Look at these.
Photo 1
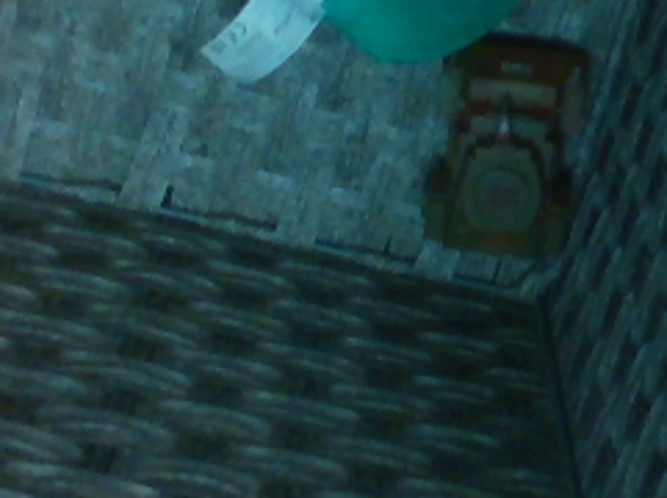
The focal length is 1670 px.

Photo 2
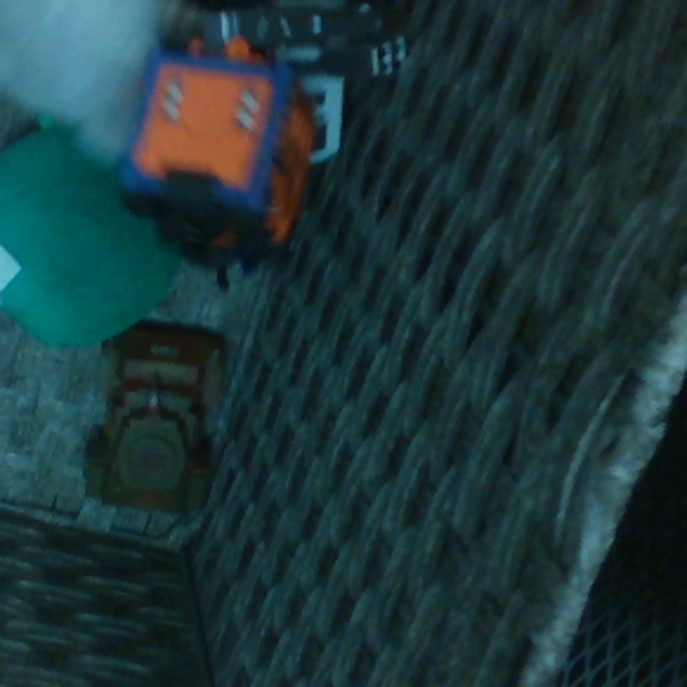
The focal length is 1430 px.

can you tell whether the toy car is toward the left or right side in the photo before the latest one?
Right.
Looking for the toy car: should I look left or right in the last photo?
Left.
